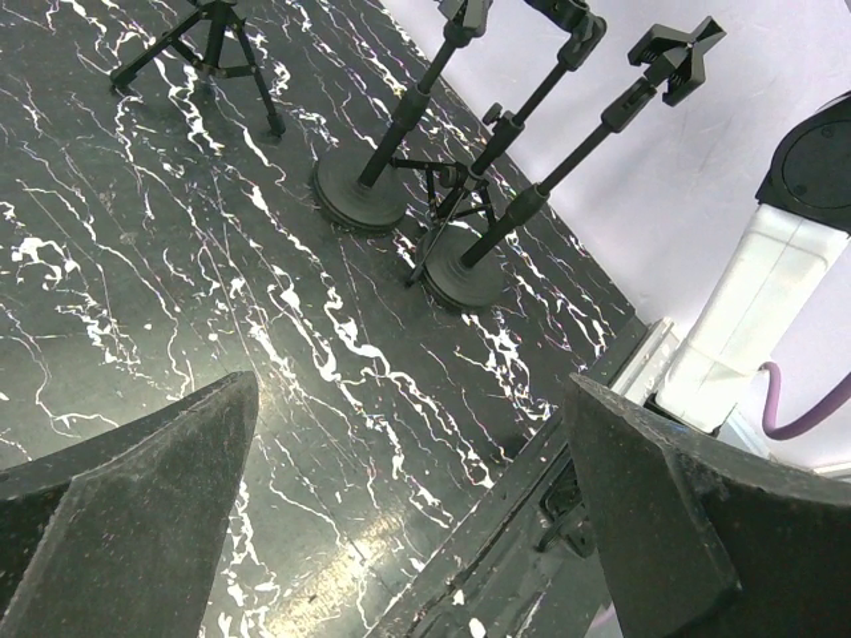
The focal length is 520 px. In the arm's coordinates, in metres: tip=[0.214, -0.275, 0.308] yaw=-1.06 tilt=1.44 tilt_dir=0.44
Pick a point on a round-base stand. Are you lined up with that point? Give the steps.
Round-base stand: at (374, 212)
Spot straight below the gripper: (215, 535)
Offset right in the picture ≈ 0.094 m
Offset up in the picture ≈ 0.326 m
Picture right, in the arm's axes = (cos(yaw), sin(yaw)) = (cos(-1.06), sin(-1.06)) = (0.489, -0.872)
Picture up, in the arm's axes = (-sin(yaw), cos(yaw)) = (0.872, 0.489)
Move = offset right × picture right + offset up × picture up = 0.094 × (0.489, -0.872) + 0.326 × (0.872, 0.489) = (0.330, 0.077) m
New position = tip + move = (0.214, -0.275) + (0.330, 0.077) = (0.544, -0.198) m
Length of the move = √(0.330² + 0.077²) = 0.339 m
Lined up (within 0.02 m)? 0.339 ≥ 0.02, so no
